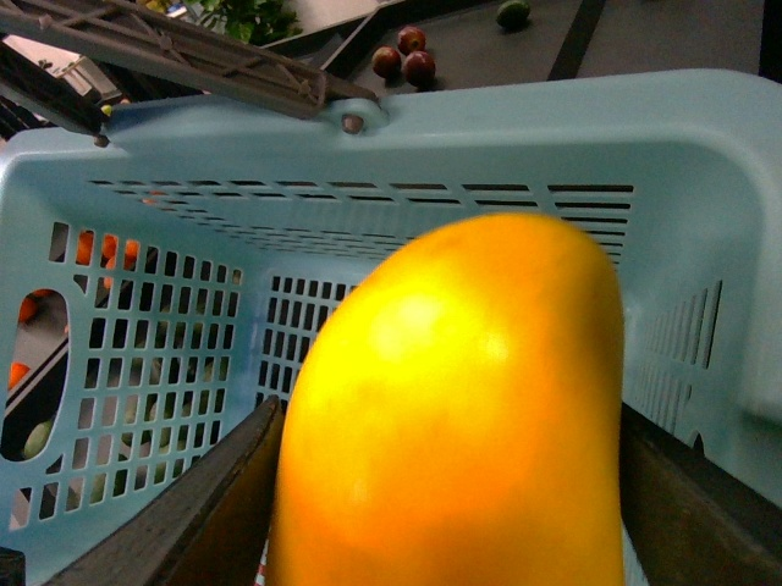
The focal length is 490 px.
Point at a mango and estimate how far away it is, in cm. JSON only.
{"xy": [452, 403], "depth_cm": 7.0}
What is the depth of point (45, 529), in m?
0.295
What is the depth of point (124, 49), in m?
0.136
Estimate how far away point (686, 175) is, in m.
0.124
